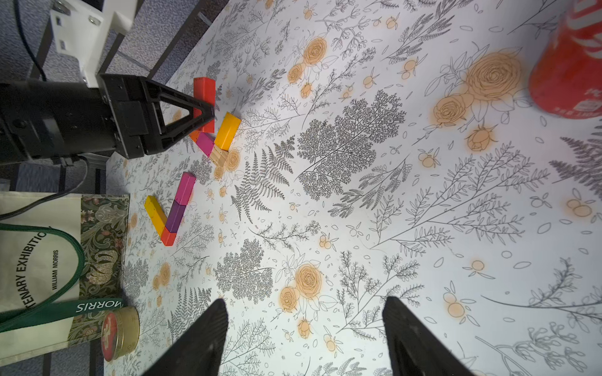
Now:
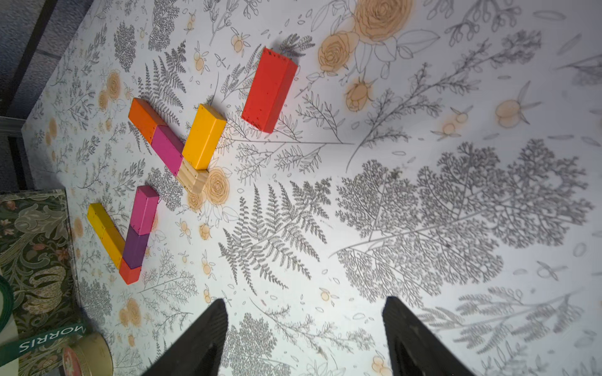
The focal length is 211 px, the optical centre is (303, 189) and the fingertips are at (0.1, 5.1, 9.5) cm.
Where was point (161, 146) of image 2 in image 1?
[201, 142]
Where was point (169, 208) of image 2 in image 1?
[201, 183]
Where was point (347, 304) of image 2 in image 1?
[304, 207]
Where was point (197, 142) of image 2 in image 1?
[223, 133]
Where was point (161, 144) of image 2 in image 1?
[202, 141]
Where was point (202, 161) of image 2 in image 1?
[225, 144]
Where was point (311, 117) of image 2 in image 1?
[284, 106]
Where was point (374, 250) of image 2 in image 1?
[317, 168]
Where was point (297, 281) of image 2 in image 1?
[276, 203]
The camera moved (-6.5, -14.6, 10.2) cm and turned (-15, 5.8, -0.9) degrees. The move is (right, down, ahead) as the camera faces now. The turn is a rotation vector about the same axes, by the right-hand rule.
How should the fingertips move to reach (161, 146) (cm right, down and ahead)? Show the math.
Match in image 1: (201, 142)
Lens distortion: small
Corrected for the turn = (201, 142) rotated by (15, -5.8, 0.9) degrees = (162, 72)
Shift in y = 72 − 146 = -74 px
Pixels from centre = 72 − 189 = -117 px
Depth = (focal length × move down − pixels from centre × move ahead) / shift = (211 × (-14.6) − (-117) × 10.2) / (-74) = (-3080.6 − (-1193.4)) / (-74) = -1887.2 / (-74) = 25.5 cm
Right of the camera ≈ -17.3 cm
Down from the camera ≈ -4.9 cm
Offset = (right, down, depth) − fingertips = (-17.3, -4.9, 25.5) − (0.1, 5.1, 9.5) = (-17.4, -10.0, 16.0) cm
Would the fingertips close on that exact spot? no
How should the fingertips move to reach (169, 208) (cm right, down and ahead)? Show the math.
Match in image 1: (201, 183)
Lens distortion: small
Corrected for the turn = (201, 183) rotated by (15, -5.8, 0.9) degrees = (168, 122)
Shift in y = 122 − 208 = -86 px
Pixels from centre = 122 − 189 = -67 px
Depth = (focal length × move down − pixels from centre × move ahead) / shift = (211 × (-14.6) − (-67) × 10.2) / (-86) = (-3080.6 − (-683.4)) / (-86) = -2397.2 / (-86) = 27.9 cm
Right of the camera = (x − centre x) × depth / focal length = (169 − 303) × 27.9 / 211 = -17.7 cm
Down from the camera = (y − centre y) × depth / focal length = (208 − 189) × 27.9 / 211 = 2.5 cm
Offset = (right, down, depth) − fingertips = (-17.7, 2.5, 27.9) − (0.1, 5.1, 9.5) = (-17.8, -2.6, 18.4) cm
Would the fingertips close on that exact spot? no
